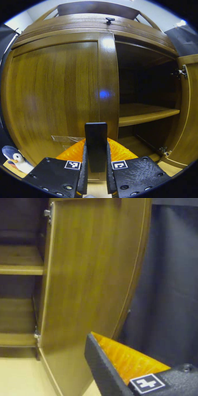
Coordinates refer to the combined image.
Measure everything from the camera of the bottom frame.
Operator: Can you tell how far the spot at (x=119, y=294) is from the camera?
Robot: 19.8 centimeters or so.
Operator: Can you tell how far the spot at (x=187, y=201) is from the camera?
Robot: 66.1 centimeters or so.
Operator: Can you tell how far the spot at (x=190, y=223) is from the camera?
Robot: 70.1 centimeters or so.
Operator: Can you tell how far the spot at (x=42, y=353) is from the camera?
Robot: 53.2 centimeters or so.
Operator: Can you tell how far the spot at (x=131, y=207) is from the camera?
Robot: 16.2 centimeters or so.
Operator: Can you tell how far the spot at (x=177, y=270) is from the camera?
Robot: 83.3 centimeters or so.
